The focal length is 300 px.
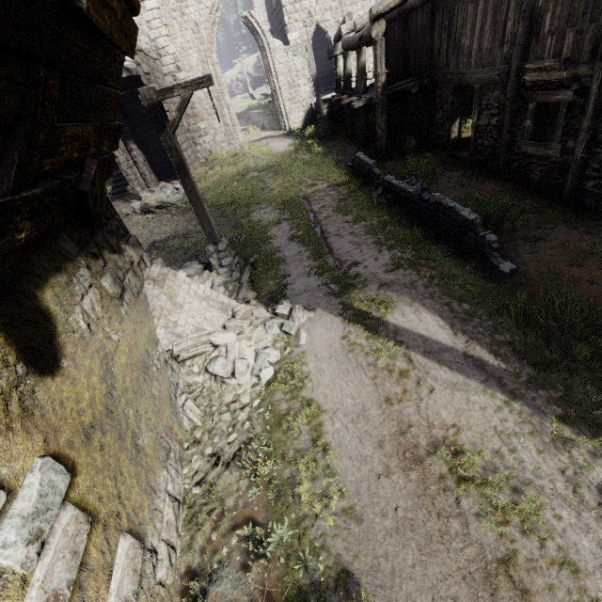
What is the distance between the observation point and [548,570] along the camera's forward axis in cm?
296

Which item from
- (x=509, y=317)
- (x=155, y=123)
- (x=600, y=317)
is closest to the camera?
(x=600, y=317)

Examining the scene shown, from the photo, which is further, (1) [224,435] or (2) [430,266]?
(2) [430,266]

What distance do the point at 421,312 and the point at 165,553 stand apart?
17.7ft

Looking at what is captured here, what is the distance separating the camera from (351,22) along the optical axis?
14086 millimetres

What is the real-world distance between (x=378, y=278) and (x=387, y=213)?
11.8 feet

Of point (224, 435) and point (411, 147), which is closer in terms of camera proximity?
point (224, 435)

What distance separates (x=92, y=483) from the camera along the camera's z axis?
2984 mm

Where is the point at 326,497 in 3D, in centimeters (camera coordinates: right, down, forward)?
(34, 257, 395)

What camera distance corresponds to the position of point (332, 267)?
7953 mm

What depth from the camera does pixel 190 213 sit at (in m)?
14.4

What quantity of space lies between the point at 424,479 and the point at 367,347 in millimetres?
2279

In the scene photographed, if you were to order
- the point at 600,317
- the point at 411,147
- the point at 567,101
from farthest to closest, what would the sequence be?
the point at 411,147 > the point at 567,101 > the point at 600,317

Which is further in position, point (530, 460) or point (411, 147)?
point (411, 147)

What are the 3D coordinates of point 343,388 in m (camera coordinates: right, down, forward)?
(0.71, 1.45, 5.01)

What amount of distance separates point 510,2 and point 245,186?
36.5ft

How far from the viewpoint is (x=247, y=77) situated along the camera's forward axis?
49.9m

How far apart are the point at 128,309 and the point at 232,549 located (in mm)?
3809

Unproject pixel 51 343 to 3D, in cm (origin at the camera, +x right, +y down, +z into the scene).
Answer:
(-260, 45, 314)

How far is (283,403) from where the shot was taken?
513 centimetres

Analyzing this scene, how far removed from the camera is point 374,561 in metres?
3.33

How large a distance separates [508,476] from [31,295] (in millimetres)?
5735

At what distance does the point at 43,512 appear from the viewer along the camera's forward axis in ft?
7.74
